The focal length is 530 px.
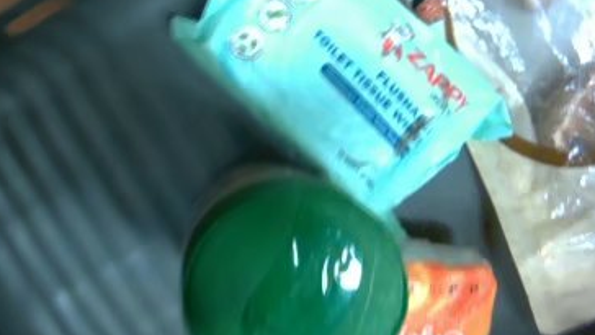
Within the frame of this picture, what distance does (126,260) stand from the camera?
0.747ft

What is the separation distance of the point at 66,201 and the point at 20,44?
0.069m

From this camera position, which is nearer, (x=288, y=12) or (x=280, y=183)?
(x=280, y=183)

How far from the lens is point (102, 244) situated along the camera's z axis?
22.5 centimetres

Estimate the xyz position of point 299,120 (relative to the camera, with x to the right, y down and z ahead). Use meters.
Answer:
(0.000, -0.019, 0.214)

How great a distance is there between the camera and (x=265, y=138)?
0.760ft

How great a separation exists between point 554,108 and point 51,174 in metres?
0.208

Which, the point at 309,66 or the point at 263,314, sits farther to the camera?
the point at 309,66

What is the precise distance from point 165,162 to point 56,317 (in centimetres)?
8.5

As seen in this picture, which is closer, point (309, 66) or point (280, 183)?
point (280, 183)

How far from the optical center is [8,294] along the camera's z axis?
0.706 ft

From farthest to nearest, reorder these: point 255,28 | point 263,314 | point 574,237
point 574,237 > point 255,28 > point 263,314

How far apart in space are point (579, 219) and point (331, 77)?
4.52 inches

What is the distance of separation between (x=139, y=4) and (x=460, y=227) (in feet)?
0.559

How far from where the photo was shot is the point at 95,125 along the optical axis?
0.219m

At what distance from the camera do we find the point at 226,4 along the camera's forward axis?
0.690 ft

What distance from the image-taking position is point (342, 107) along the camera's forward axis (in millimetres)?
213

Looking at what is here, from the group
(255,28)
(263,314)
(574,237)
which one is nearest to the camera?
(263,314)

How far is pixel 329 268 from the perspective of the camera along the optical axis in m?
0.151

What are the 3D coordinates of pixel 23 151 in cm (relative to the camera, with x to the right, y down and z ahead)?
(-11.8, -0.7, 21.4)

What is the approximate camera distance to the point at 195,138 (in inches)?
8.94

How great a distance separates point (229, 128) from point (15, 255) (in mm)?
110

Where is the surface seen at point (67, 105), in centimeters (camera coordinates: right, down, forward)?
(-9.8, -2.7, 21.6)
